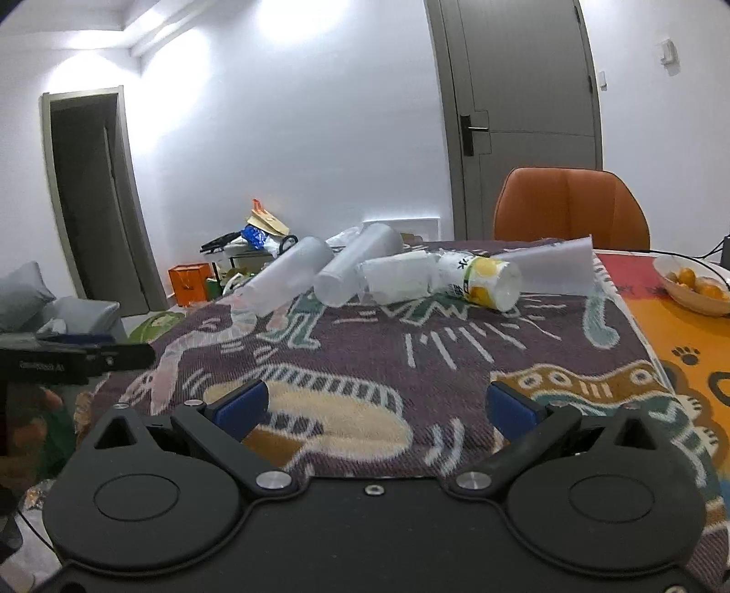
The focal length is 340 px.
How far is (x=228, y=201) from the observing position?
213.9 cm

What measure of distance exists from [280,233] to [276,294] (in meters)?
1.594

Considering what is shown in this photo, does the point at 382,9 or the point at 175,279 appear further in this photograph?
the point at 175,279

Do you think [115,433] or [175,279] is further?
[175,279]

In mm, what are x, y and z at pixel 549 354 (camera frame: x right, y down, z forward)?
(171, 53, 297)

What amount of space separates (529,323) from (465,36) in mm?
1738

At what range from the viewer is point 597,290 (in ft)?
1.186

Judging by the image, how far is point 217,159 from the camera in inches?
79.48

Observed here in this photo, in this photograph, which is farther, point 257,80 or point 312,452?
point 257,80

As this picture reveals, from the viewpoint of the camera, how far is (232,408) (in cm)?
10.0

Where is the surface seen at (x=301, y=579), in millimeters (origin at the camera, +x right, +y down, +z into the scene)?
(-10, 38, 34)

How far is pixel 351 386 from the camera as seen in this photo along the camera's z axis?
0.312 m

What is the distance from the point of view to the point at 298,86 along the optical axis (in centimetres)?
168.1

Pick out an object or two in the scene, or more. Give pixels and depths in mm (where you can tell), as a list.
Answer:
- lemon-print cup (484,283): 378 mm
- clear cup (557,269)
- white cup (397,278): 421 mm
- frosted cups (283,283): 472 mm

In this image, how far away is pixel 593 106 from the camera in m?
1.292

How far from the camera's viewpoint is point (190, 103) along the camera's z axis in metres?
1.876

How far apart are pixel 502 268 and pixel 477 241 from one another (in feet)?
1.056

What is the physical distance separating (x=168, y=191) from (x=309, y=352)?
102.38 inches
